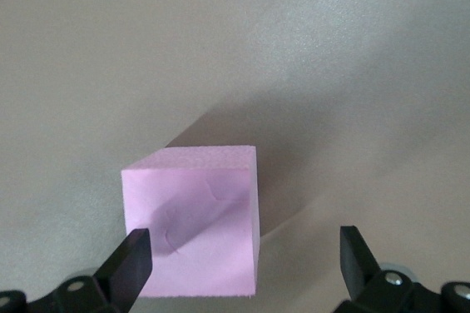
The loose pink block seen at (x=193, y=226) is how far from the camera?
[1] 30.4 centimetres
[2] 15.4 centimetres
2

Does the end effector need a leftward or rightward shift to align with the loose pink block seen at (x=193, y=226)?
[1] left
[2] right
1

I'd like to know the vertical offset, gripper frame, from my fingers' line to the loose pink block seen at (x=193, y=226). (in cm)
Up by 0.7 centimetres

